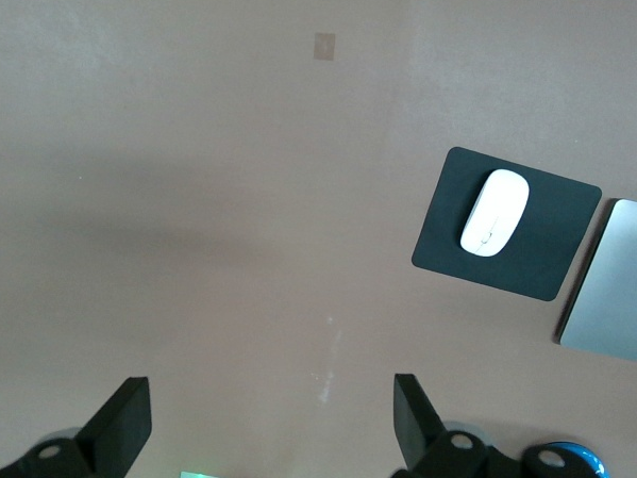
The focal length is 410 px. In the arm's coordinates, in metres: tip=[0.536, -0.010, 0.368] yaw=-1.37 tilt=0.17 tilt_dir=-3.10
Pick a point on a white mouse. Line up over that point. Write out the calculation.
White mouse: pixel (496, 214)
Going straight down, the gripper lands at: (299, 201)
Gap right in the picture ≈ 0.242 m
Gap up in the picture ≈ -0.017 m
Picture right, in the arm's axes = (cos(yaw), sin(yaw)) = (cos(-1.37), sin(-1.37)) = (0.199, -0.980)
Picture up, in the arm's axes = (-sin(yaw), cos(yaw)) = (0.980, 0.199)
Move = gap right · picture right + gap up · picture up = 0.242 · (0.199, -0.980) + (-0.017) · (0.980, 0.199) = (0.031, -0.241) m
New position = tip + move = (0.536, -0.010) + (0.031, -0.241) = (0.567, -0.251) m
Length of the move = √(0.031² + (-0.241)²) = 0.243 m
Lined up already (within 0.02 m)? 0.243 ≥ 0.02, so no
